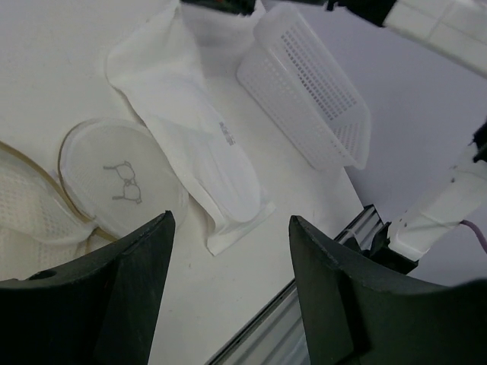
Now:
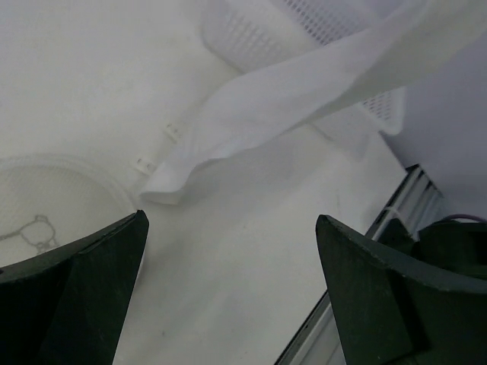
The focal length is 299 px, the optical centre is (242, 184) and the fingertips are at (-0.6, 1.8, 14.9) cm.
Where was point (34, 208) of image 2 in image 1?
[124, 155]
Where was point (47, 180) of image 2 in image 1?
[133, 140]
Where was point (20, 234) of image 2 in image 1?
[116, 169]
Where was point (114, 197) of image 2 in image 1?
[169, 162]
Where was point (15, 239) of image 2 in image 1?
[113, 172]
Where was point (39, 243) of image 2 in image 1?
[125, 179]
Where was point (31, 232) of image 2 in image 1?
[122, 170]
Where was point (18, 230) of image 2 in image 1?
[115, 166]
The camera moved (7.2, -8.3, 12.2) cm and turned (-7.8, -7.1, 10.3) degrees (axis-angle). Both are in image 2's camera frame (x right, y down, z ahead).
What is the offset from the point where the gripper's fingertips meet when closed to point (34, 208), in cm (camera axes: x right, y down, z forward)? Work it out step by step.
Match in image 1: (124, 155)
Lens distortion: small
With the camera's turn undone = (124, 155) rotated by (7.8, 7.1, -10.3) degrees = (156, 133)
Shift in x = 156 − 34 = 122 px
Pixels from centre = 156 − 242 = -86 px
Depth = (focal length × move right − pixels from centre × move ahead) ÷ shift = (299 × 7.2 − (-86) × 12.2) ÷ 122 = (2152.8 − (-1049.2)) ÷ 122 = 3202 ÷ 122 = 26.2 cm
Right of the camera ≈ -18.5 cm
Down from the camera ≈ 2.2 cm
From the fingertips = (right, down, depth) − fingertips = (-18.5, 2.2, 26.2) − (-0.6, 1.8, 14.9) = (-17.9, 0.4, 11.3) cm
Between the fingers? no
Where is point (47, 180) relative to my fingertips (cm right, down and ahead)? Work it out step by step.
Match in image 1: (133, 140)
Lens distortion: small
With the camera's turn undone = (133, 140) rotated by (7.8, 7.1, -10.3) degrees = (162, 117)
Shift in x = 162 − 47 = 115 px
Pixels from centre = 162 − 242 = -80 px
Depth = (focal length × move right − pixels from centre × move ahead) ÷ shift = (299 × 7.2 − (-80) × 12.2) ÷ 115 = (2152.8 − (-976)) ÷ 115 = 3128.8 ÷ 115 = 27.2 cm
Right of the camera ≈ -18.0 cm
Down from the camera ≈ -0.4 cm
From the fingertips = (right, down, depth) − fingertips = (-18.0, -0.4, 27.2) − (-0.6, 1.8, 14.9) = (-17.4, -2.2, 12.3) cm
Between the fingers? no
